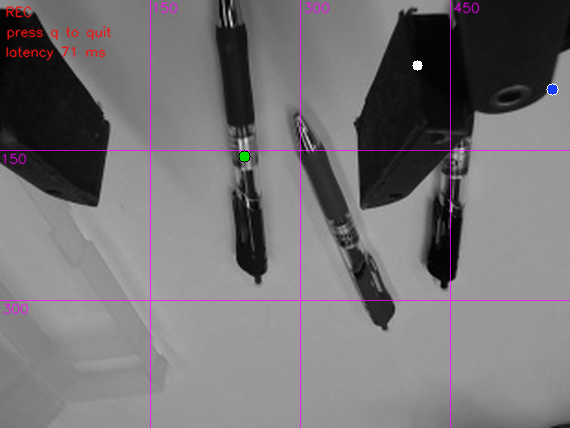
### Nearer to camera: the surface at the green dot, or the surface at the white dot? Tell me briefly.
the surface at the white dot

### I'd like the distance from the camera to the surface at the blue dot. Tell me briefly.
Estimated at 0.169 meters.

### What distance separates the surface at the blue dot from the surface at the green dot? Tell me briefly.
About 0.132 meters apart.

